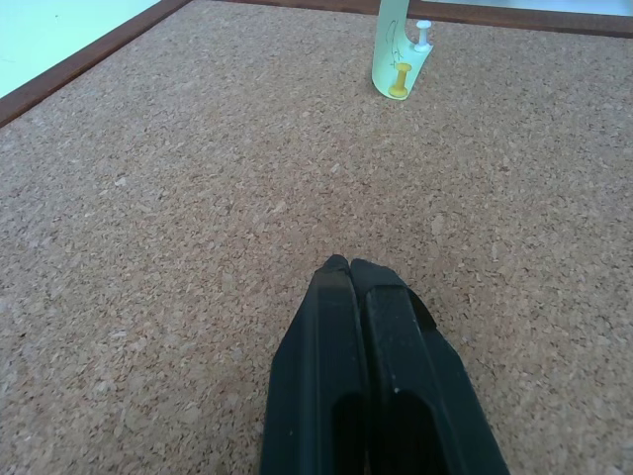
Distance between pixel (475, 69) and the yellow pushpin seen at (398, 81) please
Roughly 1.6 in.

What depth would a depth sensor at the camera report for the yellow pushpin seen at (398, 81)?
Roughly 6.4 in.

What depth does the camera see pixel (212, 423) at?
Roughly 3.4 in.

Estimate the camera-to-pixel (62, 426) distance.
Roughly 3.5 in.

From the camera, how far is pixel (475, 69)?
Roughly 6.8 in.

